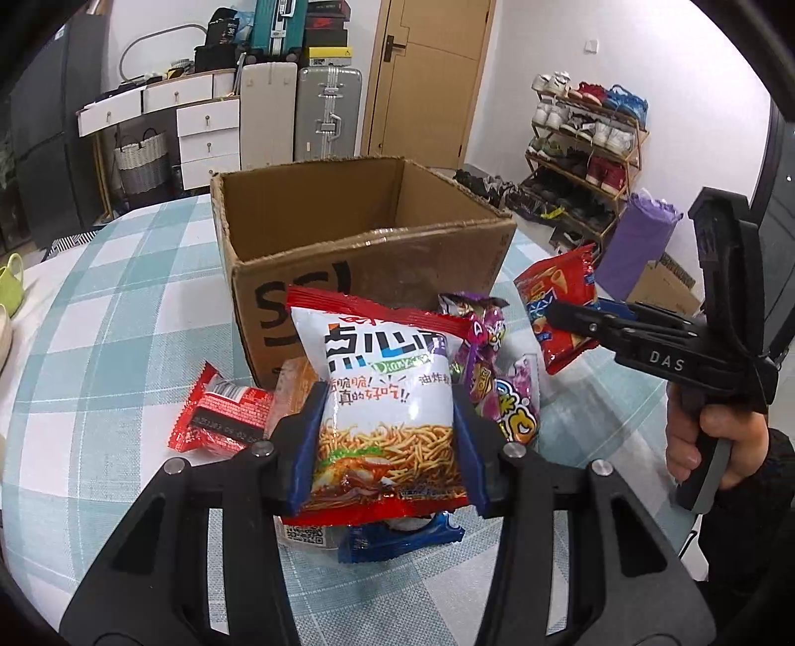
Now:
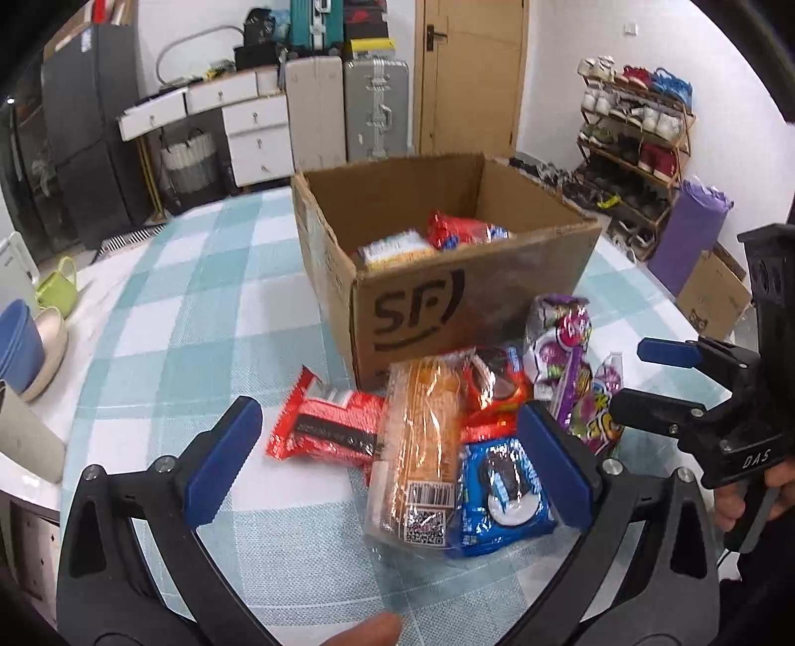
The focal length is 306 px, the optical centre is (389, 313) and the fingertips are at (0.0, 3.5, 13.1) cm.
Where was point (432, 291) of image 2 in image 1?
[316, 283]
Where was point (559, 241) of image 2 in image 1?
[461, 235]
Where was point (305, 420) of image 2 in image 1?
[200, 413]
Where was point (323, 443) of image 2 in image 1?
[216, 436]
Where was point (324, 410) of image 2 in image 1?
[218, 404]
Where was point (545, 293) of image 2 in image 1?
[452, 291]
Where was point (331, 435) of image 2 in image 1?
[222, 428]
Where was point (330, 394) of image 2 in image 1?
[226, 389]
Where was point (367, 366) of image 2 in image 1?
[262, 363]
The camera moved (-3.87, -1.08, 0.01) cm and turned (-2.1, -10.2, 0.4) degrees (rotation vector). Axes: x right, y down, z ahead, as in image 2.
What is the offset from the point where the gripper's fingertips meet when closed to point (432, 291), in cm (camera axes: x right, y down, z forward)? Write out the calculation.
Same point in image 1: (316, 283)
Lens distortion: small
Corrected for the turn = (316, 283) rotated by (2.1, 10.2, -0.4) degrees = (371, 273)
Parallax in x = 371 − 432 = -61 px
Pixels from centre = 371 − 389 = -18 px
Depth = (focal length × move right − pixels from centre × move ahead) ÷ parallax = (306 × (-3.87) − (-18) × 0.01) ÷ (-61) = (-1184.22 − (-0.18)) ÷ (-61) = -1184.04 ÷ (-61) = 19.4 cm
Right of the camera = (x − centre x) × depth ÷ focal length = (432 − 389) × 19.4 ÷ 306 = 2.7 cm
Down from the camera = (y − centre y) × depth ÷ focal length = (291 − 313) × 19.4 ÷ 306 = -1.4 cm
From the fingertips = (right, down, depth) − fingertips = (2.7, -1.4, 19.4) − (0.0, 3.5, 13.1) = (2.7, -4.9, 6.3) cm
Between the fingers? no
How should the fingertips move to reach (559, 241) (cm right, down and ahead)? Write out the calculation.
Same point in image 1: (461, 235)
Lens distortion: too large to triangulate
Depth by eye ≈ 20.2 cm
Right of the camera ≈ 12.9 cm
Down from the camera ≈ -5.5 cm
From the fingertips = (right, down, depth) − fingertips = (12.9, -5.5, 20.2) − (0.0, 3.5, 13.1) = (12.9, -9.0, 7.1) cm
Between the fingers? no
